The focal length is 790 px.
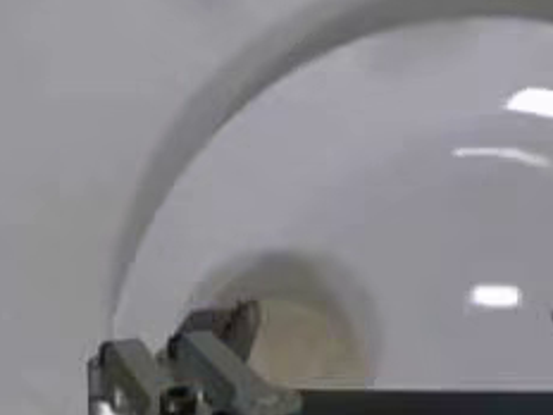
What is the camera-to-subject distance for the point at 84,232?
1.195 feet

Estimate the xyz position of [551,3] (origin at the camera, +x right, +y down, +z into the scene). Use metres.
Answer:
(0.124, -0.091, 0.337)

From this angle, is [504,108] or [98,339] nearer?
[504,108]

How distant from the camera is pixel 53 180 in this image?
1.191 feet

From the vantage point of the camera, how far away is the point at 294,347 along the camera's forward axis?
0.36 metres

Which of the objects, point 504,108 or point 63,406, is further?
point 63,406

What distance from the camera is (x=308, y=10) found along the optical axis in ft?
1.14

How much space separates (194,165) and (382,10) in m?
0.11

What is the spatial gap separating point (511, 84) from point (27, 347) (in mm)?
241

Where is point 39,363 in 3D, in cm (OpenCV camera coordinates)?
(-10.3, 6.8, 37.1)

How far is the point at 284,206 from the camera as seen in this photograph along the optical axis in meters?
0.34

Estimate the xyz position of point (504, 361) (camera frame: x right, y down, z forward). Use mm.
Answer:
(102, 68, 350)

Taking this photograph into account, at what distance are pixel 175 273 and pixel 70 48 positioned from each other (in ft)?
0.36

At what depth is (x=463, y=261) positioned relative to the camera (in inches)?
13.64

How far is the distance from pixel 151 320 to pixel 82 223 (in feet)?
0.18

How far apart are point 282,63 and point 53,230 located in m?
0.12

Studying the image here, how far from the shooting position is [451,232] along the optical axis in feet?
1.13

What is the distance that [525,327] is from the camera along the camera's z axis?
0.35 m

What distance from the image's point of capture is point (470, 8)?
13.42 inches

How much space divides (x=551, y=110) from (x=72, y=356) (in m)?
0.24
